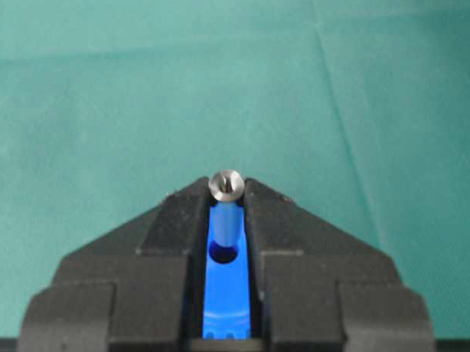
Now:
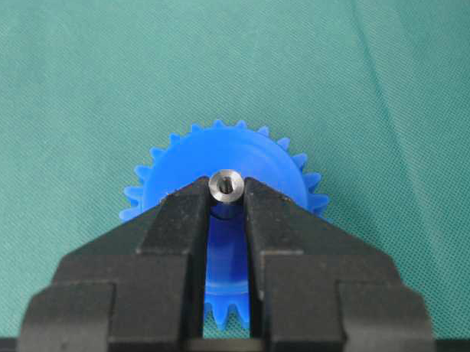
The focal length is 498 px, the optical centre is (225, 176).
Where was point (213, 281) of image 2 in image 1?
[213, 311]
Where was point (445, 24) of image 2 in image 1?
[405, 103]
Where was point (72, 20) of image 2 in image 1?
[99, 98]
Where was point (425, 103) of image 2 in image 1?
[389, 169]
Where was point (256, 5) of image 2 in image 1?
[250, 87]
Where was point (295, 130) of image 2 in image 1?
[282, 191]
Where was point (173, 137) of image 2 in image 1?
hidden
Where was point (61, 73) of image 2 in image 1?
[90, 142]
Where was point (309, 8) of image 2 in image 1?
[294, 89]
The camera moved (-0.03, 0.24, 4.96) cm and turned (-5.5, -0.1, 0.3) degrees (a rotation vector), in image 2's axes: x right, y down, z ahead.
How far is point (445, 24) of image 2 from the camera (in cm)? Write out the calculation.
In image 1: (405, 103)
Lens distortion: small
Corrected for the turn = (405, 103) rotated by (5.5, 0.1, -0.3) degrees = (409, 52)
Parallax in x = 409 - 445 = -36 px
Pixels from centre = 409 - 225 = 184 px
Depth = (focal length × move right - pixels from centre × move ahead) / parallax = (498 × (-0.03) - 184 × 4.96) / (-36) = (-14.94 - 912.64) / (-36) = -927.58 / (-36) = 25.8 cm
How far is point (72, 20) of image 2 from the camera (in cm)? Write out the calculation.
In image 1: (99, 98)
Lens distortion: small
Corrected for the turn = (99, 98) rotated by (5.5, 0.1, -0.3) degrees = (97, 49)
Parallax in y = 49 - 20 = 29 px
Pixels from centre = 49 - 176 = -127 px
Depth = (focal length × move down - pixels from centre × move ahead) / parallax = (498 × 0.24 - (-127) × 4.96) / 29 = (119.52 - (-629.92)) / 29 = 749.44 / 29 = 25.8 cm
